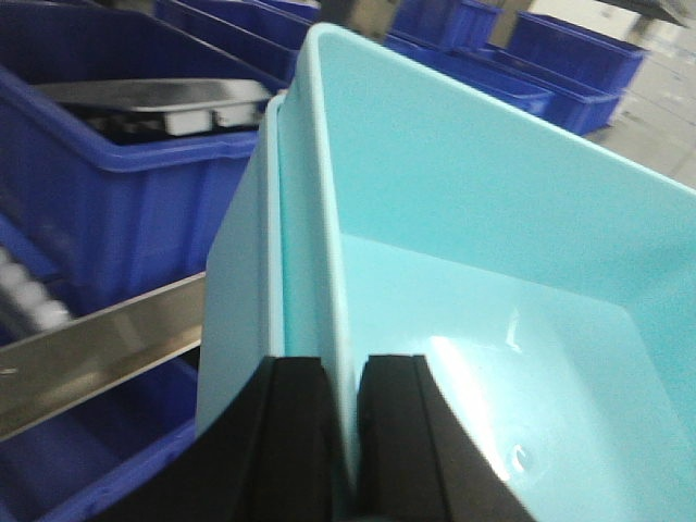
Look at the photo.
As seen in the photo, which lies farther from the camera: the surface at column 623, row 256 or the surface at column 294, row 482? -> the surface at column 623, row 256
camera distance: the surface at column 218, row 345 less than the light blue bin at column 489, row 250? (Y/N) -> Y
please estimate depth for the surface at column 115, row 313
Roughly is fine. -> approximately 50 cm
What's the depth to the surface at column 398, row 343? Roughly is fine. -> approximately 25 cm
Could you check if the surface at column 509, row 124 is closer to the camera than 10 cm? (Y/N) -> N
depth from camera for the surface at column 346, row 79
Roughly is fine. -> approximately 22 cm
